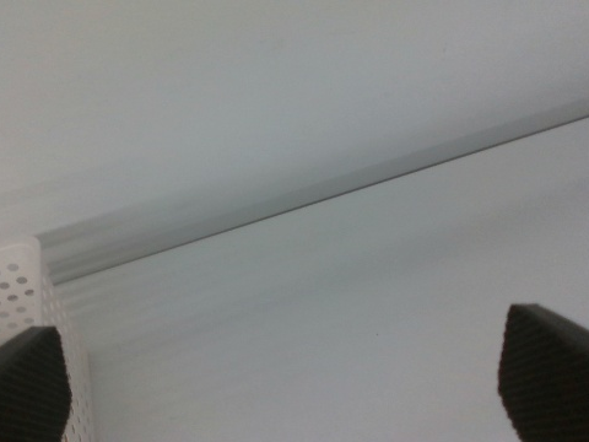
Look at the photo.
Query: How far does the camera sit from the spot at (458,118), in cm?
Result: It's 68.4 centimetres away.
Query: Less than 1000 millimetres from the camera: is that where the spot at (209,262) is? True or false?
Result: True
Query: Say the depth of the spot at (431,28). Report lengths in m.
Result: Estimated at 0.586 metres.
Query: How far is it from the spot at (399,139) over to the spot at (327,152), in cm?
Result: Roughly 9.2 centimetres in a straight line.
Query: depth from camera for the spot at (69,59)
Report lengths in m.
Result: Close to 0.472 metres.
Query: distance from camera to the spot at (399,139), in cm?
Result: It's about 67.6 centimetres away.
